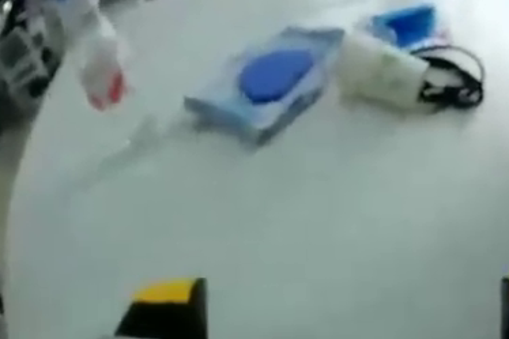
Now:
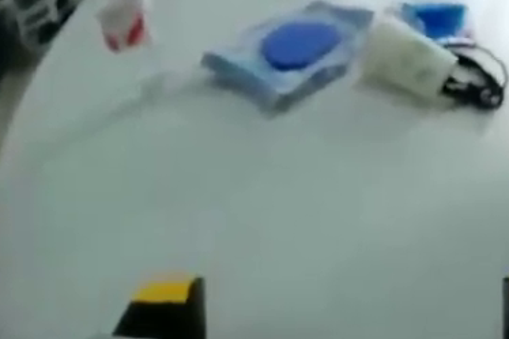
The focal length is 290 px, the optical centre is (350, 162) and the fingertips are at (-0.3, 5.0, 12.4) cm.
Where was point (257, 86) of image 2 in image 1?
[239, 123]
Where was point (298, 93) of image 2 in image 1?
[278, 124]
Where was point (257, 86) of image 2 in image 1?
[239, 124]
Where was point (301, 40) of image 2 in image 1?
[276, 69]
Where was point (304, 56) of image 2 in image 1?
[280, 86]
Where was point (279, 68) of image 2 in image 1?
[258, 102]
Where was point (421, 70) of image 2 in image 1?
[393, 82]
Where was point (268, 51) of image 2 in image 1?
[246, 86]
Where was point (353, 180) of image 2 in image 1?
[340, 200]
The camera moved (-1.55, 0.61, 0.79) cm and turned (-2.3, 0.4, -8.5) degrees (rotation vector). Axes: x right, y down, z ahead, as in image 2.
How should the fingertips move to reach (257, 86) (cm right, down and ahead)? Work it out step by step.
Match in image 1: (239, 123)
Lens distortion: too large to triangulate
Depth ≈ 24.5 cm
Right of the camera ≈ -8.3 cm
Down from the camera ≈ -6.8 cm
From the fingertips = (right, down, depth) − fingertips = (-8.3, -6.8, 24.5) − (-0.3, 5.0, 12.4) = (-8.0, -11.8, 12.1) cm
Is that point where the fingertips would close? no
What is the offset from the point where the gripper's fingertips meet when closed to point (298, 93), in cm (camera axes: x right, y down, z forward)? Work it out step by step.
Match in image 1: (278, 124)
Lens distortion: too large to triangulate
Depth ≈ 25.6 cm
Right of the camera ≈ -4.7 cm
Down from the camera ≈ -6.3 cm
From the fingertips = (right, down, depth) − fingertips = (-4.7, -6.3, 25.6) − (-0.3, 5.0, 12.4) = (-4.4, -11.3, 13.2) cm
Is that point where the fingertips would close? no
